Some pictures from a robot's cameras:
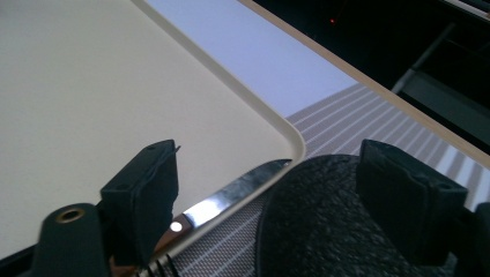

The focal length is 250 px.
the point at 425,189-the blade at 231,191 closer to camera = point at 425,189
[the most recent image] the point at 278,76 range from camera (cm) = 34.0
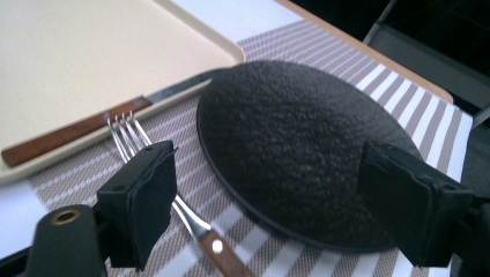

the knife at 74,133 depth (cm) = 17.1
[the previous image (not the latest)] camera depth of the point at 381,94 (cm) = 43.3
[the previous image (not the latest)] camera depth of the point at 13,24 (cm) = 25.7
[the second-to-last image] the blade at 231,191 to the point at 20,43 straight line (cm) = 25.1
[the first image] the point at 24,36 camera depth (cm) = 24.9
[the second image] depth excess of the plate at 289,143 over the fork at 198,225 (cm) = 6.0
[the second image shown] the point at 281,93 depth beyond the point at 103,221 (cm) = 19.9
